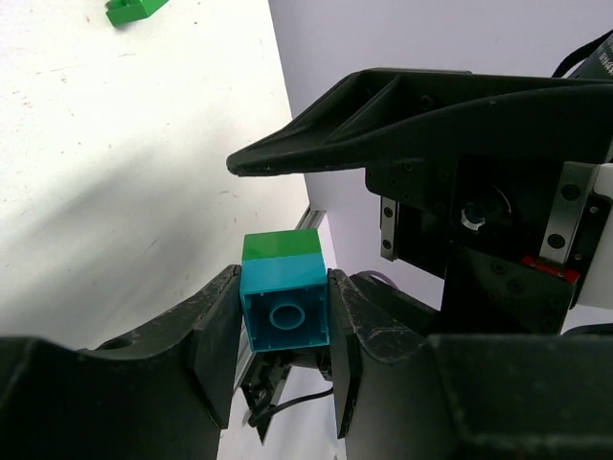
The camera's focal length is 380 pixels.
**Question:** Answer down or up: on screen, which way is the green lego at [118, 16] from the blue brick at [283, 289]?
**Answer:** Up

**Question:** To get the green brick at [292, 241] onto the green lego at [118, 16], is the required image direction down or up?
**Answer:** Up

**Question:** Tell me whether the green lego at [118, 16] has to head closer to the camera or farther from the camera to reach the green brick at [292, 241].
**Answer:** Closer

